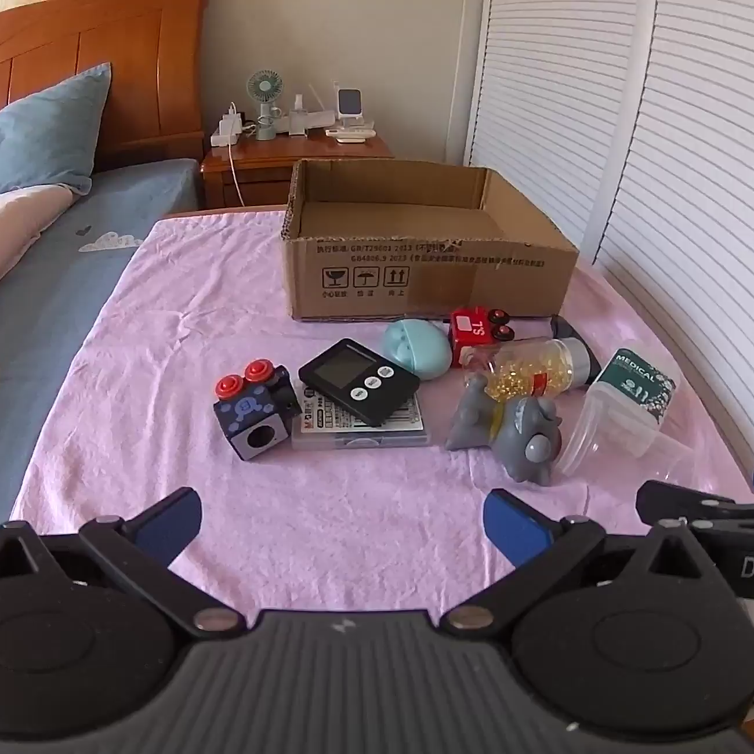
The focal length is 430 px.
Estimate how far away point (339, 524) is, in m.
0.232
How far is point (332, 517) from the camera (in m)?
0.235
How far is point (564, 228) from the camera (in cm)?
82.5
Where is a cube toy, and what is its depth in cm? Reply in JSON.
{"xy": [256, 406], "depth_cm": 24.9}
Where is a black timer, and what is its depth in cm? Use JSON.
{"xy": [369, 385], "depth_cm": 27.8}
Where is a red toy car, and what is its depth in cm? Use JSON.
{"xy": [475, 328], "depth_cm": 31.5}
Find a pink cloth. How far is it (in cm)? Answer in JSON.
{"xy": [333, 530], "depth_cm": 22.9}
